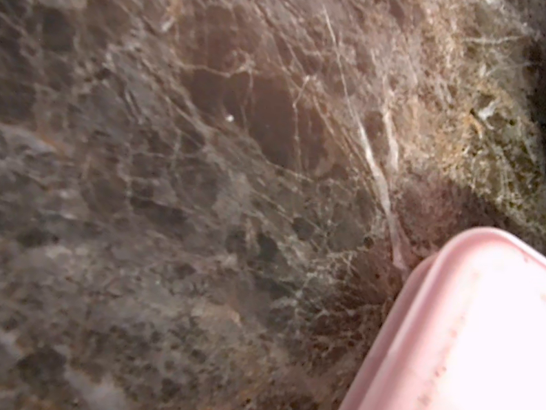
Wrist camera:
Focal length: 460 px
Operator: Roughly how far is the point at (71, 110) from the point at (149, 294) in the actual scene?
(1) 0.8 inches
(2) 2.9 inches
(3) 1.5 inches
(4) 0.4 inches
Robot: 3
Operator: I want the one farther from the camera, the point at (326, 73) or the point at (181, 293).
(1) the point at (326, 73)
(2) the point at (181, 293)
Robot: 1
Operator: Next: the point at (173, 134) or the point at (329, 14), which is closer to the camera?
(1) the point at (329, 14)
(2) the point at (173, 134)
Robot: 2
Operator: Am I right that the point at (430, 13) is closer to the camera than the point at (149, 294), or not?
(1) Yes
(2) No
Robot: 2
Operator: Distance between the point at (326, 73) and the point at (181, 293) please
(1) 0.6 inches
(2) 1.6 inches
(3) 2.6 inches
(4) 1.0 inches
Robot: 3
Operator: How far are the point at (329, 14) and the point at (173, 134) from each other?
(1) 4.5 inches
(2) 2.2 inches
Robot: 2
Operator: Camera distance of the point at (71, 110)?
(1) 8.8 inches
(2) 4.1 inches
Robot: 2
